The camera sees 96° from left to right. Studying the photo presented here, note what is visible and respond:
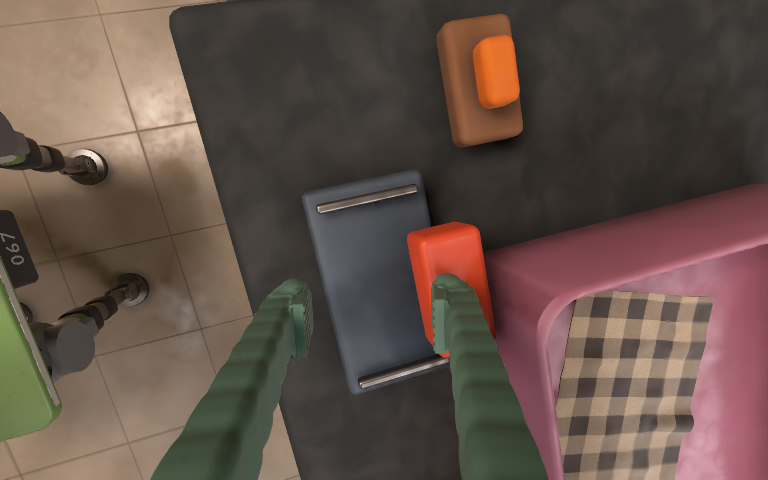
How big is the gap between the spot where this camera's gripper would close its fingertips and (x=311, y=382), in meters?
0.14

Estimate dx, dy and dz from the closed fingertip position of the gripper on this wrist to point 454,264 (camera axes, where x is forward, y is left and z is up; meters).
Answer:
(0.004, -0.056, 0.028)

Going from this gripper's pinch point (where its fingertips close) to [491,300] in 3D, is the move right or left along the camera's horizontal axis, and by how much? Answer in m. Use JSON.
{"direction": "right", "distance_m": 0.091}

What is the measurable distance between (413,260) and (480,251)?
4.8 cm

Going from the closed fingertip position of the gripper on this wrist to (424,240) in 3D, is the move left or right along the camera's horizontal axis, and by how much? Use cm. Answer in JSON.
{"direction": "right", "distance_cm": 3.5}

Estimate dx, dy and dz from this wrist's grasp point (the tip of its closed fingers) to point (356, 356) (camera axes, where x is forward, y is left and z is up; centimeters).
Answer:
(6.4, 1.5, -5.4)

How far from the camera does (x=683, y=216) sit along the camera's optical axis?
312mm

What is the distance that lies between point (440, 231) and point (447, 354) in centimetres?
8.7

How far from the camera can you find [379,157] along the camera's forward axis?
30.5cm

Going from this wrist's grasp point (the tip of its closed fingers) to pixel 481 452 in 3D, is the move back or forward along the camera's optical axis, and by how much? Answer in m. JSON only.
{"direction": "back", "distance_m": 0.146}

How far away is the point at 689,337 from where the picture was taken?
15.16 inches

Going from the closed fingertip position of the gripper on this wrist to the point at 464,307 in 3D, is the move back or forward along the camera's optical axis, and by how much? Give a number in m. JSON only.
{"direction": "back", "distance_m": 0.047}

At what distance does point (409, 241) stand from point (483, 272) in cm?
5.6

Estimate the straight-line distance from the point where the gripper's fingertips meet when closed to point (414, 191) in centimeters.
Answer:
9.9

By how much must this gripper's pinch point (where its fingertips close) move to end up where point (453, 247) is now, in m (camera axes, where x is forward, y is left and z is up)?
(0.002, -0.055, 0.040)

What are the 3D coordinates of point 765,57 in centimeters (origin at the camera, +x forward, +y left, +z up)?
(36.8, -40.6, 19.4)

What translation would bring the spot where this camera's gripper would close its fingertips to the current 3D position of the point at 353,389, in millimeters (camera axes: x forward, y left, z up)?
(68, 18, -84)

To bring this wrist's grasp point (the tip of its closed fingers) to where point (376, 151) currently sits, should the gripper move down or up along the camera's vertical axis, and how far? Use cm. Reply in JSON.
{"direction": "up", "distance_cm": 12.3}

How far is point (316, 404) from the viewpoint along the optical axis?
32.6 centimetres

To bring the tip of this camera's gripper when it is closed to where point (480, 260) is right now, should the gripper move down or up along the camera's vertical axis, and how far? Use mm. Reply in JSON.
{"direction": "up", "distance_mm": 31}
